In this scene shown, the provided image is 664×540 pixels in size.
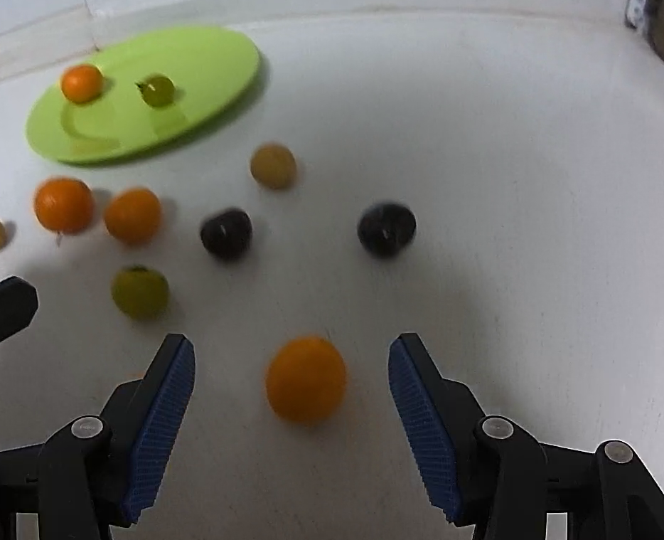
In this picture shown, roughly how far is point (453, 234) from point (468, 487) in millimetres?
181

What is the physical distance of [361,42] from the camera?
380 mm

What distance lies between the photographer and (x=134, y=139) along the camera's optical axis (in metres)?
0.284

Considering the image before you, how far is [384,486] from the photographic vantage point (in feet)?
0.525

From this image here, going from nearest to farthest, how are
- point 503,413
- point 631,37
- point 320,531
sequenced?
1. point 320,531
2. point 503,413
3. point 631,37

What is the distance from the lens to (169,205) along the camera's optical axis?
10.11 inches

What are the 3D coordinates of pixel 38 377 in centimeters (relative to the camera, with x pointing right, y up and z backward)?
(-15.0, -6.0, -18.6)

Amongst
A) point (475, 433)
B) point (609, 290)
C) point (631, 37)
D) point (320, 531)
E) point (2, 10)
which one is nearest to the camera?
point (475, 433)

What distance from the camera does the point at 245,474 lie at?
16.4cm

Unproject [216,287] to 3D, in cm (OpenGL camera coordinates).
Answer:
(-5.9, -1.0, -22.0)

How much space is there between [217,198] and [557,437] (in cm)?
22.7

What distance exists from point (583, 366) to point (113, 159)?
32.9 cm

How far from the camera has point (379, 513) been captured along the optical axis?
0.504ft

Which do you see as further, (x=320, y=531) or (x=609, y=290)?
(x=609, y=290)

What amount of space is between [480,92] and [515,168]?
0.095 metres

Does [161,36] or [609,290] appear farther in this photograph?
[161,36]

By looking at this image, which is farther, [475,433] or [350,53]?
[350,53]

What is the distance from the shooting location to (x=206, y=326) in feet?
0.676

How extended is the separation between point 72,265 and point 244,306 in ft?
0.374

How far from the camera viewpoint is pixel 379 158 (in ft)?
0.904

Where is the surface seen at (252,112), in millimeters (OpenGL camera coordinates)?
(-60, 119, -313)

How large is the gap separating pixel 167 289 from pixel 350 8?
38.4 centimetres

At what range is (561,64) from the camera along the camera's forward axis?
35.7 centimetres
